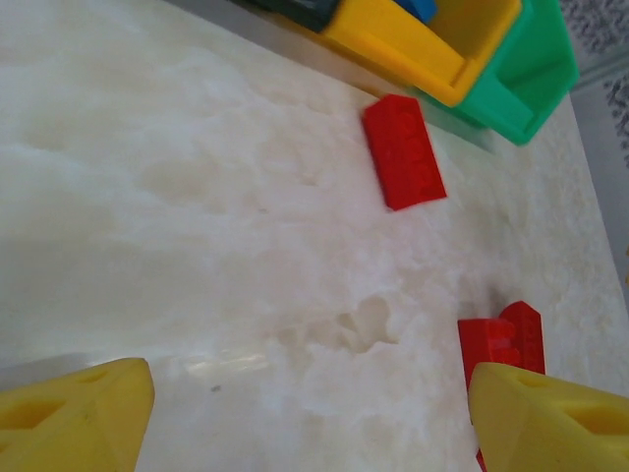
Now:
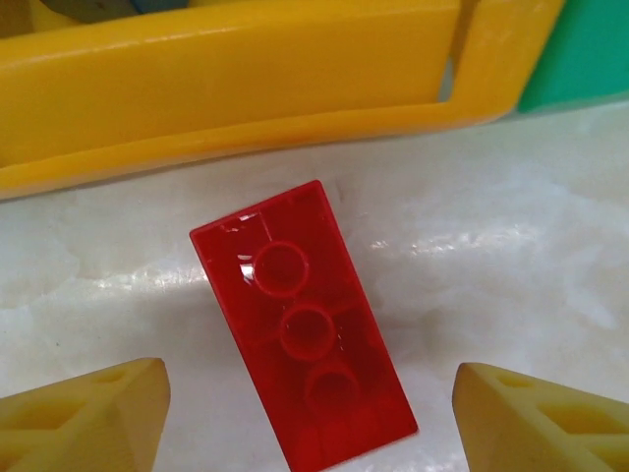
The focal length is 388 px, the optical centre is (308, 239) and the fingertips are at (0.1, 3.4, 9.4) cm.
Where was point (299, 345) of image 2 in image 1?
[414, 153]
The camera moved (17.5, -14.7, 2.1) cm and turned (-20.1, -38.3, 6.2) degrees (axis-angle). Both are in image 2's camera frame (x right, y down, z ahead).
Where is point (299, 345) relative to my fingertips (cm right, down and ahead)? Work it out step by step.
Match in image 1: (414, 153)
Lens distortion: small
Without the rotation = (414, 153) rotated by (20.1, 38.3, -6.2) degrees = (899, -196)
Disparity in x = 899 - 299 = 600 px
Pixels from centre = 899 - 308 = 591 px
Depth = (focal length · move right - pixels from centre · move ahead) / disparity = (388 · 17.5 - 591 · 2.1) / 600 = (6790 - 1241.1) / 600 = 5548.9 / 600 = 9.2 cm
Right of the camera = (x - centre x) · depth / focal length = (299 - 308) · 9.2 / 388 = -0.2 cm
Down from the camera = (y - centre y) · depth / focal length = (345 - 239) · 9.2 / 388 = 2.5 cm
From the fingertips = (right, down, depth) - fingertips = (-0.2, 2.5, 9.2) - (0.1, 3.4, 9.4) = (-0.3, -0.9, -0.2) cm
Between the fingers? yes
